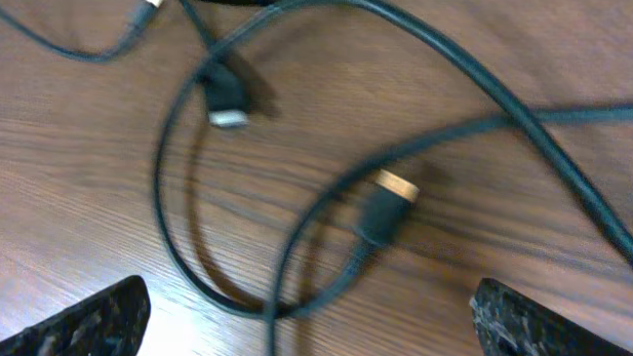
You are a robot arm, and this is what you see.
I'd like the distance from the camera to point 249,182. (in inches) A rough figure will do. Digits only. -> 7
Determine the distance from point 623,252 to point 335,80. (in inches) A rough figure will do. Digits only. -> 5
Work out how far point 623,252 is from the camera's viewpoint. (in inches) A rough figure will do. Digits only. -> 4
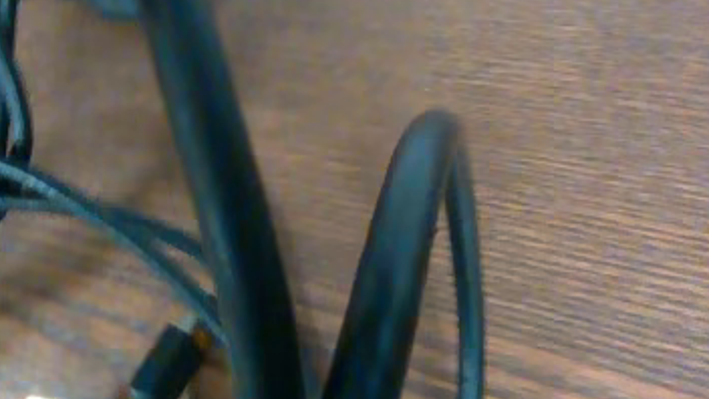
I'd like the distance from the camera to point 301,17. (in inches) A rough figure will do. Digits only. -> 8
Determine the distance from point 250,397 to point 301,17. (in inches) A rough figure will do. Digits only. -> 6
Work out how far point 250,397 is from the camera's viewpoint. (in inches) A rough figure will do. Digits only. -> 3
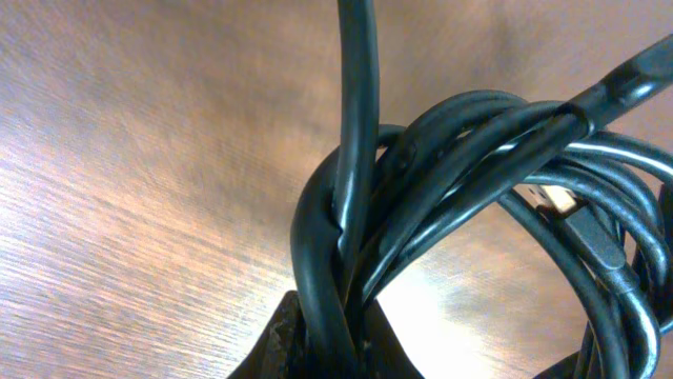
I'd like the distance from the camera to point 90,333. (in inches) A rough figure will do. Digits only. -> 5
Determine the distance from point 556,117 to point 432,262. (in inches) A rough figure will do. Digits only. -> 4
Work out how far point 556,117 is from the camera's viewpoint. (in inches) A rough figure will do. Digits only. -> 3
